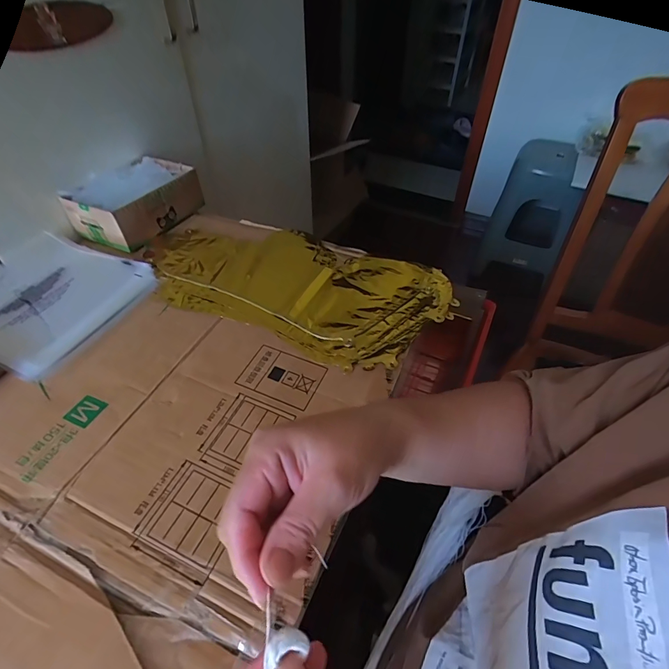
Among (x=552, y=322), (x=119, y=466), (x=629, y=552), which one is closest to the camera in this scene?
(x=629, y=552)

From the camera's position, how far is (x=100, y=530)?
34.6 cm

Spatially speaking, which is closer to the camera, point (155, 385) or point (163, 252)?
point (155, 385)

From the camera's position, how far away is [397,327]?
529mm

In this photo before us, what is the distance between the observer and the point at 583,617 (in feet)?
0.665

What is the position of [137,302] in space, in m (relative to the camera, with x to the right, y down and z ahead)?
(-0.276, -0.045, 0.550)

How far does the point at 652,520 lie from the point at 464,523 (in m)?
0.348

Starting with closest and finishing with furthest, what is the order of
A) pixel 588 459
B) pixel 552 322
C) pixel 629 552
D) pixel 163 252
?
pixel 629 552 → pixel 588 459 → pixel 163 252 → pixel 552 322

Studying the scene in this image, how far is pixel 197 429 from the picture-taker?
0.416m

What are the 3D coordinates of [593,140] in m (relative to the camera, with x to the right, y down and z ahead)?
(1.379, -1.030, 2.086)

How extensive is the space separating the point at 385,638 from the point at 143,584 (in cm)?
27.9

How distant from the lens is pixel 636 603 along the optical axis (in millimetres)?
188

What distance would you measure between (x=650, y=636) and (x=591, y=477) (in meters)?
0.090

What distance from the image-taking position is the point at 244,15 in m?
1.168

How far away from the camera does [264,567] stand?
7.25 inches

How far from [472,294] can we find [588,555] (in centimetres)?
80.9

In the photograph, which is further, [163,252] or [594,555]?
[163,252]

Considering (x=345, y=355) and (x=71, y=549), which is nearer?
(x=71, y=549)

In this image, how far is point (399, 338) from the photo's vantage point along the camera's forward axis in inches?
20.18

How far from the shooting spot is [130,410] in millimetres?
431

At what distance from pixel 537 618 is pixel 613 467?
0.100 m

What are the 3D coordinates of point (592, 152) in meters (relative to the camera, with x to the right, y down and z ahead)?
(1.363, -0.964, 2.077)

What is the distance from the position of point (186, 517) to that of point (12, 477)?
182 millimetres
